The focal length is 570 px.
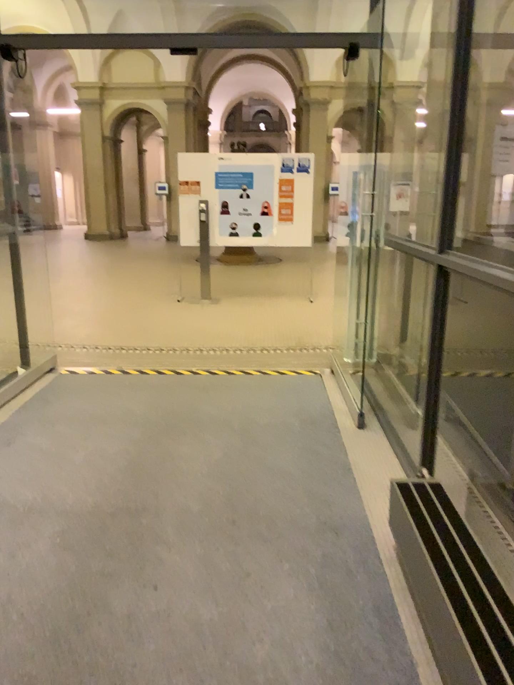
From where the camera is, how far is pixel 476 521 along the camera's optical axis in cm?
237

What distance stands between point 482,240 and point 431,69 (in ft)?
4.11

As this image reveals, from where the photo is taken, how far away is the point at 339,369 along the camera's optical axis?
15.3ft

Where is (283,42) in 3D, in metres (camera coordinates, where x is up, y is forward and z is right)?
(2.07, 4.01, 0.20)

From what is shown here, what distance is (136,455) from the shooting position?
3137 mm

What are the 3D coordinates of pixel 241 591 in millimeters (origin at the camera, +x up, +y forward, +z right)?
(-927, 2049, -54)

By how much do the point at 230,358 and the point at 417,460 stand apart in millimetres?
2463

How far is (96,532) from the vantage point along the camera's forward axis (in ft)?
7.85

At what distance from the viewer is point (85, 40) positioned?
409 centimetres

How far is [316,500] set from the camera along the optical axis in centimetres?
267

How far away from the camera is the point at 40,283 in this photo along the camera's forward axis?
498 cm

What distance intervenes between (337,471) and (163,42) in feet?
10.5

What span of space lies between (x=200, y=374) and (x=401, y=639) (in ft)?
9.84

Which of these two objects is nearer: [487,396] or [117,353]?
[487,396]

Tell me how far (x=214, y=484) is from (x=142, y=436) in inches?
30.0

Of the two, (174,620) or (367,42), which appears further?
(367,42)

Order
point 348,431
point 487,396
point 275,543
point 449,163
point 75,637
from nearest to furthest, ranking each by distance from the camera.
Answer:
1. point 75,637
2. point 275,543
3. point 449,163
4. point 348,431
5. point 487,396

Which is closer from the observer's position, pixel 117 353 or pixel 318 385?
pixel 318 385

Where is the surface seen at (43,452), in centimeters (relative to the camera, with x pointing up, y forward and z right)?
(-66, 317, -119)

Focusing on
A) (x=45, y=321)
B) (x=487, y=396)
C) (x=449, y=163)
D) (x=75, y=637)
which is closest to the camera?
(x=75, y=637)

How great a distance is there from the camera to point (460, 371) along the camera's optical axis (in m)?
4.61

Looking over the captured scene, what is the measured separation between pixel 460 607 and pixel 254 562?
0.87m

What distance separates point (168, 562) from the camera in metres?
2.21
